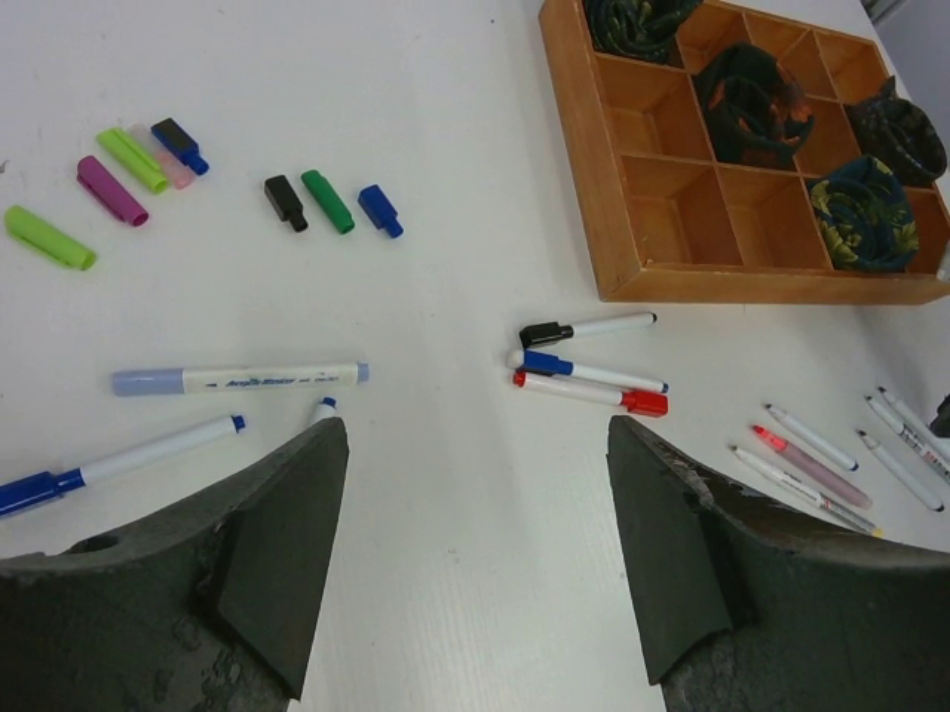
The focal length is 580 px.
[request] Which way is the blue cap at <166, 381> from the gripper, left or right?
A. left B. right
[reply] A. left
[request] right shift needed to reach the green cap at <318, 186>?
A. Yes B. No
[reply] B. No
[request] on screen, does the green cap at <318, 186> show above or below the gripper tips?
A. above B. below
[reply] A. above
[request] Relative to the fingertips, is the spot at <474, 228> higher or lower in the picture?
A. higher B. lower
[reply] A. higher
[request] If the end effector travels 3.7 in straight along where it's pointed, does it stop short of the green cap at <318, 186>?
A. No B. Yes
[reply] B. Yes
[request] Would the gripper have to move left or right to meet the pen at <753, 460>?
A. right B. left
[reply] A. right
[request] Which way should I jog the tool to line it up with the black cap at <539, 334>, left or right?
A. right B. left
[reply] A. right
